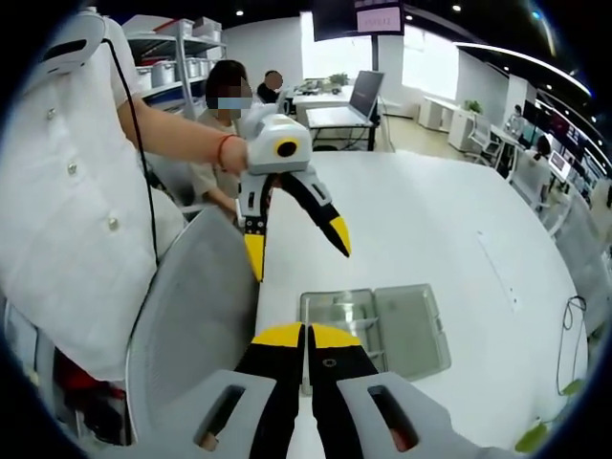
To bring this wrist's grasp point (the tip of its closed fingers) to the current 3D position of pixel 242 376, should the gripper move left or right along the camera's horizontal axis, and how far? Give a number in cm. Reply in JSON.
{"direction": "left", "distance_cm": 2.7}

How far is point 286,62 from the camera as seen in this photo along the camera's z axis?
10.519ft

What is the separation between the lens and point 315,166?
68.1 cm

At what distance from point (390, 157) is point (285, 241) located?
1.908 ft

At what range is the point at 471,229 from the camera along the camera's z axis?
0.44 m

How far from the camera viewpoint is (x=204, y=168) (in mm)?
784

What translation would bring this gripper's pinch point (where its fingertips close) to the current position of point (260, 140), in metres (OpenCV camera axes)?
(-0.052, -0.160, 0.066)

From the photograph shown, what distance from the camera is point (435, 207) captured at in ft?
1.67

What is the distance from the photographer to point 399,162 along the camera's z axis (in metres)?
0.70

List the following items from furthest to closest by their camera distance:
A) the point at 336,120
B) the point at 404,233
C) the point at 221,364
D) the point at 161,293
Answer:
the point at 336,120 > the point at 404,233 > the point at 221,364 > the point at 161,293

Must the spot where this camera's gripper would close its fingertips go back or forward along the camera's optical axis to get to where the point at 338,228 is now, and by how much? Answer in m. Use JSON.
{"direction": "forward", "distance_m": 0.116}

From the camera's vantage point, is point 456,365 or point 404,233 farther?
point 404,233

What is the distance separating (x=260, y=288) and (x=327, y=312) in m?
0.13

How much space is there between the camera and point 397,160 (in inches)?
28.11

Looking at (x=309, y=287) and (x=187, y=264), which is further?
(x=309, y=287)

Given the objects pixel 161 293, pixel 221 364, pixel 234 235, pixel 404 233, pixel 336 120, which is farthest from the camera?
pixel 336 120

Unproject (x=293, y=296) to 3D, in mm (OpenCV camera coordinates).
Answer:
(-24, 113, 355)

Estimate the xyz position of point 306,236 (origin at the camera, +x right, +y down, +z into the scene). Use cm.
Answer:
(0.0, 0.5, 45.6)

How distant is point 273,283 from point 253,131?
0.27 m

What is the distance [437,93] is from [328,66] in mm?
2690

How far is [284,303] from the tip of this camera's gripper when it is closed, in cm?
23.3

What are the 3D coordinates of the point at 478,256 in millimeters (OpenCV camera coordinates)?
(437, 56, 375)

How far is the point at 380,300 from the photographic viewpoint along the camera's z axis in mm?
306

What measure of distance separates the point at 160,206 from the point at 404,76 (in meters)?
5.22

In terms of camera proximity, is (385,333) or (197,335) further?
(385,333)

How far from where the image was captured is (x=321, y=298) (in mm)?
312

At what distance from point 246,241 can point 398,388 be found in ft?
0.68
